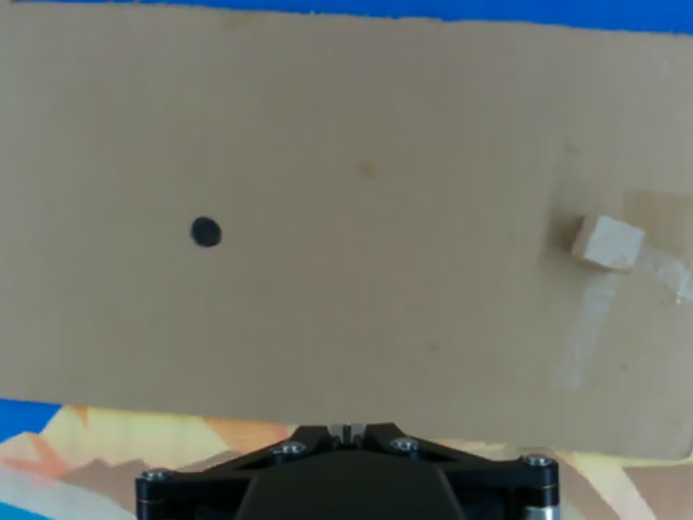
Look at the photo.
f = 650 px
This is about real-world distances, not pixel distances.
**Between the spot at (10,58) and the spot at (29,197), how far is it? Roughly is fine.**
I'd say 95 mm.

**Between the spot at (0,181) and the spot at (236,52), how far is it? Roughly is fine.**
I'd say 184 mm.

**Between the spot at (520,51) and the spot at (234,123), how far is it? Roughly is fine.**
I'd say 200 mm.

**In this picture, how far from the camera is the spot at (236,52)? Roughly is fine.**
452 mm or so.

